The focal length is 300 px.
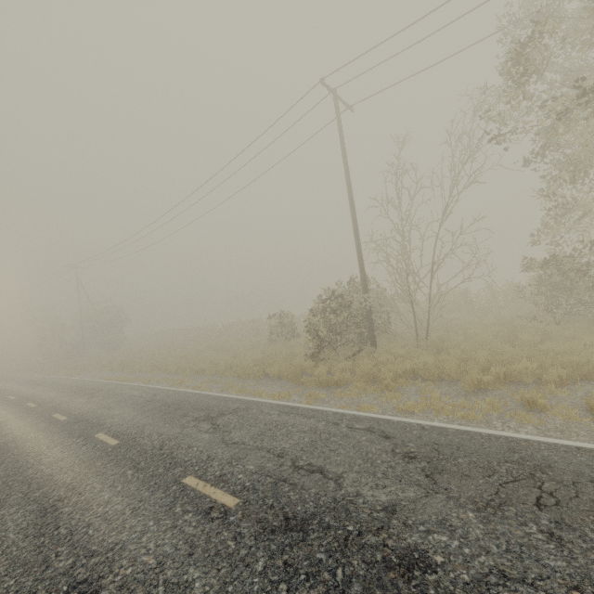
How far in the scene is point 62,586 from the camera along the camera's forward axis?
3691 millimetres

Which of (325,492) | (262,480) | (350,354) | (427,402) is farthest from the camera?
(350,354)

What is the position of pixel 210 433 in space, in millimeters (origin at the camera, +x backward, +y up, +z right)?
(-7336, -3381, -2143)

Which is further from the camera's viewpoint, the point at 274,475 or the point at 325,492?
the point at 274,475

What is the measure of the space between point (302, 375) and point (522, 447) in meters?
8.07

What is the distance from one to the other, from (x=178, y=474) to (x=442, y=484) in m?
4.63

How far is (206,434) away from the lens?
288 inches

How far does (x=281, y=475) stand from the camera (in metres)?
5.08

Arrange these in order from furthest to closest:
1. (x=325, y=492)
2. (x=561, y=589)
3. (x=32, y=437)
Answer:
(x=32, y=437), (x=325, y=492), (x=561, y=589)

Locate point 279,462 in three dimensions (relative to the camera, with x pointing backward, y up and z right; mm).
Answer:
(-5496, -3066, -318)

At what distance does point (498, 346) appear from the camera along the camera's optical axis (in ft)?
35.2

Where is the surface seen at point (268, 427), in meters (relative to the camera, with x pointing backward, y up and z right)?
(-7.17, -3.15, -0.68)

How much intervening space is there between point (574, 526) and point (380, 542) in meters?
2.10

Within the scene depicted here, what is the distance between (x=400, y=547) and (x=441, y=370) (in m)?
6.76

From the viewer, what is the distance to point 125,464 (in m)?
6.51

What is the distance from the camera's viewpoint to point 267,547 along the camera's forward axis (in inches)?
144

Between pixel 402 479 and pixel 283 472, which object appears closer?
pixel 402 479

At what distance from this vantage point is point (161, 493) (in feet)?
17.0

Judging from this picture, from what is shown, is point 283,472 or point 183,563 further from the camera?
point 283,472

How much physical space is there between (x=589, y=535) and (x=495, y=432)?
237 centimetres

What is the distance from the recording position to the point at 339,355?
1395 cm
